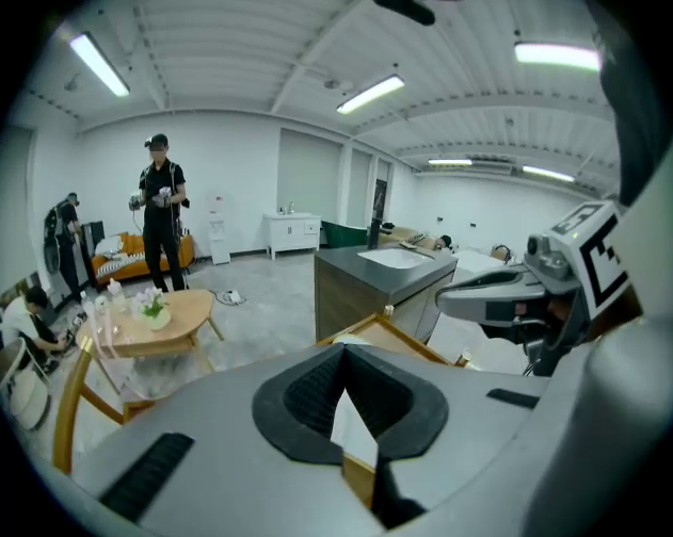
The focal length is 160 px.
Q1. Please tell me whether the surface at (253, 178) or the surface at (377, 294) is farther from the camera.
A1. the surface at (253, 178)

Q2. Quick one: depth of the surface at (303, 324)? No need to be exact. Say it as you would aloud.
A2. one hundred thirty-seven centimetres

Q3. Camera distance of the surface at (289, 160)? No need to be exact. Say it as you would aloud.
A3. two hundred seventy-eight centimetres

